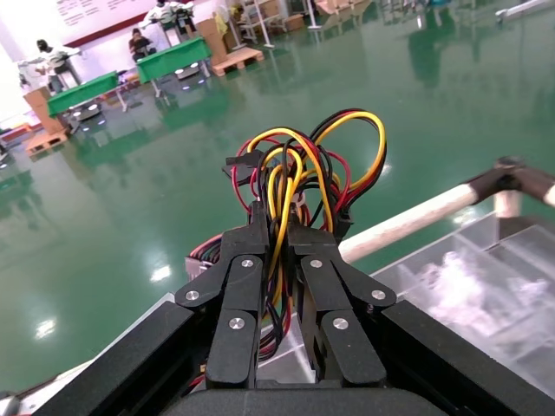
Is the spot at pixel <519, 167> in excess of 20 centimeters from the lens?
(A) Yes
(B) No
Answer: A
